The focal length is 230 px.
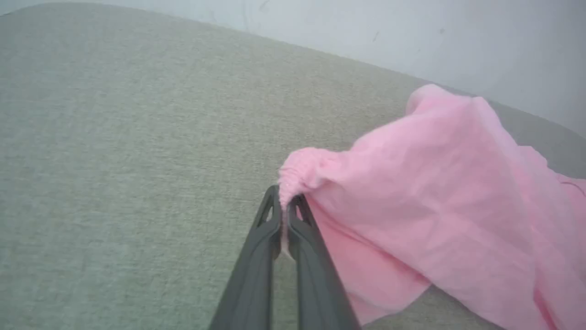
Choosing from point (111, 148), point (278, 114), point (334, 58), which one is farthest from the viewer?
point (334, 58)

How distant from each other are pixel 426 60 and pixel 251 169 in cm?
52.2

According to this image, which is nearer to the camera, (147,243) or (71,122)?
(147,243)

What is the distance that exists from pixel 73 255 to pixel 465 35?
65.3 cm

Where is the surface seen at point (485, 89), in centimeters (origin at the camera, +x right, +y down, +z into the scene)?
(48.8, -17.5, 55.4)

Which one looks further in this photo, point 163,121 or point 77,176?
point 163,121

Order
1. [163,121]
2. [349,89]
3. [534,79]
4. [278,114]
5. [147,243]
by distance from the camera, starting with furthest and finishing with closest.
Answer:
[534,79] > [349,89] > [278,114] > [163,121] > [147,243]

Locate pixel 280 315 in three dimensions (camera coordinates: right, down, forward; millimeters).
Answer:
(-6, 83, 119)

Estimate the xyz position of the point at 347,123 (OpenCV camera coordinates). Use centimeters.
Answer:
(5.4, -3.4, 21.8)

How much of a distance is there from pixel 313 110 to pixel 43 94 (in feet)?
0.723

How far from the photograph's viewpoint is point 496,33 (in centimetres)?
44.4

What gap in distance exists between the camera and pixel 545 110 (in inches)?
23.86

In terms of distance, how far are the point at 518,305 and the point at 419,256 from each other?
0.076 metres

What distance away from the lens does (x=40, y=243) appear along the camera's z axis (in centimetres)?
11.1

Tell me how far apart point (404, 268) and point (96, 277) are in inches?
6.65

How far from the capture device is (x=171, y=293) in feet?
0.371

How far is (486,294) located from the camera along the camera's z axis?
136 millimetres

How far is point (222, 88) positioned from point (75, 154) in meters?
0.120

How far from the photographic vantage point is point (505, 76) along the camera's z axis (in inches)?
20.62

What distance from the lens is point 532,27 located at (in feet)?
1.410

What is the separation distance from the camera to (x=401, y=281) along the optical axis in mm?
133

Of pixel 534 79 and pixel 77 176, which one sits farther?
pixel 534 79

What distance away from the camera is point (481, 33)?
447mm
